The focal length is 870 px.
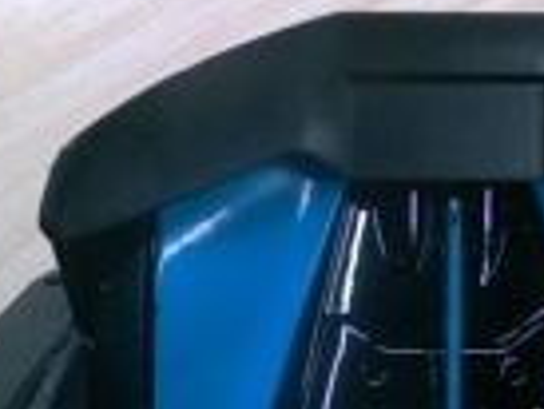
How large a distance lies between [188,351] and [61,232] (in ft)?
0.05

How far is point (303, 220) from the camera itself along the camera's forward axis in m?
0.07

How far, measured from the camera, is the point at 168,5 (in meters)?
0.22

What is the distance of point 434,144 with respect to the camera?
0.232ft

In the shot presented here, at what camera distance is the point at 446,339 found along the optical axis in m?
0.07

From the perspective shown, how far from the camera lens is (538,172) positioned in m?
0.07

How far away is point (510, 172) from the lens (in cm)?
7.0

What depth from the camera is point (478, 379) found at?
0.07m

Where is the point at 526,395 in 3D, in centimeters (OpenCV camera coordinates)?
(2.2, 1.6, 7.2)

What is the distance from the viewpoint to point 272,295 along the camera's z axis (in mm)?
75

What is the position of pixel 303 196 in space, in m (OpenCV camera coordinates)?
(0.003, -0.001, 0.074)

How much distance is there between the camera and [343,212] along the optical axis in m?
0.07

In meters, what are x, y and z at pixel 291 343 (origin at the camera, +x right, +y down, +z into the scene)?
(0.002, 0.012, 0.074)

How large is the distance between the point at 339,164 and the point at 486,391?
23 millimetres
